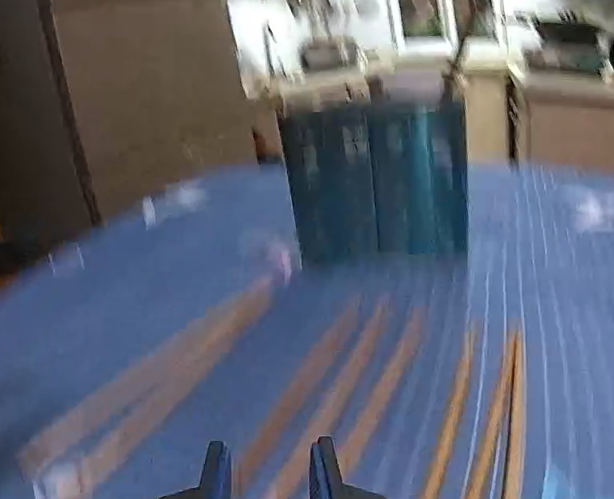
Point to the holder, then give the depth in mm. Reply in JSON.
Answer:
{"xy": [376, 189], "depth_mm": 380}

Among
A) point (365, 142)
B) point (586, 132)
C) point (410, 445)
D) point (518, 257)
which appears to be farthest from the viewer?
point (586, 132)

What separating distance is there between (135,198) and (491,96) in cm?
233.7

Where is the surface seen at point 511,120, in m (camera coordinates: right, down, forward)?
(1.156, -0.758, 2.564)

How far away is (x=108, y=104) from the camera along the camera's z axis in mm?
872

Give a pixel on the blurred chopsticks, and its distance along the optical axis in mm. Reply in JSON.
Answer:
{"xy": [382, 394], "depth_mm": 257}

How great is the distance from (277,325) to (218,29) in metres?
1.035

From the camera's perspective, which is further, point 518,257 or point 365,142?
point 518,257

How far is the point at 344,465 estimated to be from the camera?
21.3cm

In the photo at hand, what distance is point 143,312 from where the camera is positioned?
15.34 inches

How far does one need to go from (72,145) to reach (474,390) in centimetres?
83.4

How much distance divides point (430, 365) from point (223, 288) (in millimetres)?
199

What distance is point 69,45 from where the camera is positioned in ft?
2.541

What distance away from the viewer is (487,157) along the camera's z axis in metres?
2.799

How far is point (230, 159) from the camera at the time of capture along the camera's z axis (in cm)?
122.8

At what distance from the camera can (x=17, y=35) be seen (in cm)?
79.1

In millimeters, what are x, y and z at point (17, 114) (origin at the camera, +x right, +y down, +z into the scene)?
(-593, -307, 878)

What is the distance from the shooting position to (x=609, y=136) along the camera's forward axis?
128.3cm

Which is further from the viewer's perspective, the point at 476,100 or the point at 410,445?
the point at 476,100
